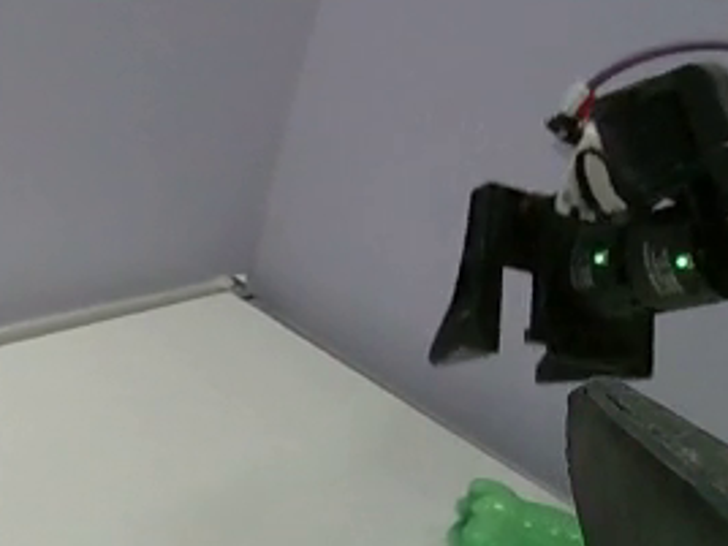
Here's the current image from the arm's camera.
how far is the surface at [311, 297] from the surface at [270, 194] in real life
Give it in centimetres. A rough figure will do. Best guess: 12 cm.
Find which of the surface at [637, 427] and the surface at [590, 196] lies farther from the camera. The more distant is the surface at [590, 196].
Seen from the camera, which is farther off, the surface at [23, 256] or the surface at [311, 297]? Probably the surface at [311, 297].
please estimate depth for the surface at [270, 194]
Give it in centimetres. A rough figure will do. Approximately 118 cm.
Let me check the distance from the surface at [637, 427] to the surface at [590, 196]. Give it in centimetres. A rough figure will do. The distance is about 50 cm.
